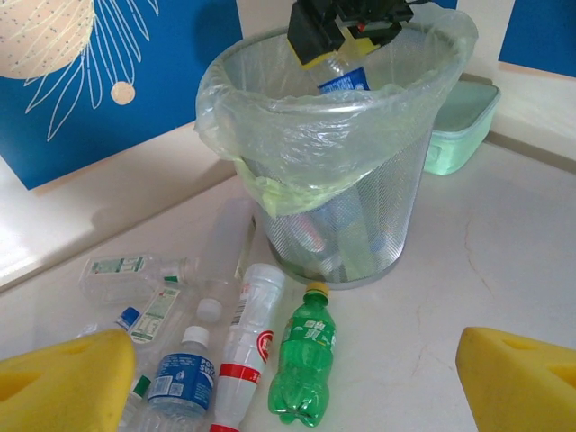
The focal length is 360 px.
<question>Quick one: lateral offset from the jaws to the bottle near [299, 395]?</question>
<answer>0.8 centimeters to the right</answer>
<question>How much should the hand move in the plane perpendicular to the gripper's axis to point right at the blue label near [184, 375]?</question>
<answer>11.0 centimeters to the left, then 23.4 centimeters down</answer>
<question>How far is the bottle near [299, 395] displaced vertically from the end effector's aim, in the end effector frame?</question>
<answer>23.7 centimeters down</answer>
<question>What's the depth of the bottle near [299, 395] in this frame?</question>
<answer>34.5 centimeters</answer>
<question>Would the blue label near [184, 375] remain out ahead of the end effector after it moves 50 centimeters forward?</question>
<answer>No</answer>
